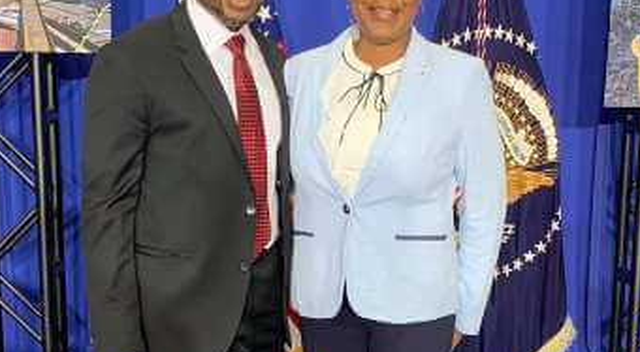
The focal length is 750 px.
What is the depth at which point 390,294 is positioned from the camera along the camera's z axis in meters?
1.60

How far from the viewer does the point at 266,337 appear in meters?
1.68

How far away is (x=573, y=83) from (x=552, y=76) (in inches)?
3.3

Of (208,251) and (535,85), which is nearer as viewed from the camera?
(208,251)

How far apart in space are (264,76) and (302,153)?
185 millimetres

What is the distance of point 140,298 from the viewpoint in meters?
1.52

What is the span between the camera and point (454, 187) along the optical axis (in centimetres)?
166

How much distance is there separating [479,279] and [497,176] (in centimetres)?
23

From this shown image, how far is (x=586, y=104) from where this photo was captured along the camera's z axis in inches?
111

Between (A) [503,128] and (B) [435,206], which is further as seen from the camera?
(A) [503,128]

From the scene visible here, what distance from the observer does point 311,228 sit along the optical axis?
5.30 ft

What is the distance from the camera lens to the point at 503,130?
253cm

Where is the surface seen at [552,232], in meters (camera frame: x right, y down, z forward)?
(0.81, 0.19, 2.61)

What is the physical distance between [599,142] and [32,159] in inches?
83.3

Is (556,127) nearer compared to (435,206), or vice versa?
(435,206)

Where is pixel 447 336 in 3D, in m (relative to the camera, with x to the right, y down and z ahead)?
(0.28, 0.35, 1.69)

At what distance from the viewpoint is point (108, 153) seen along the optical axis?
1389mm

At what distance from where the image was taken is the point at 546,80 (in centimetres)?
280

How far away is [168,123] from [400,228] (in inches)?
20.7

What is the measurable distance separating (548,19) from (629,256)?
97 cm

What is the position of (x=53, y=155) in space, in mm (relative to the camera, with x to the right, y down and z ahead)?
(-935, -75, 2679)
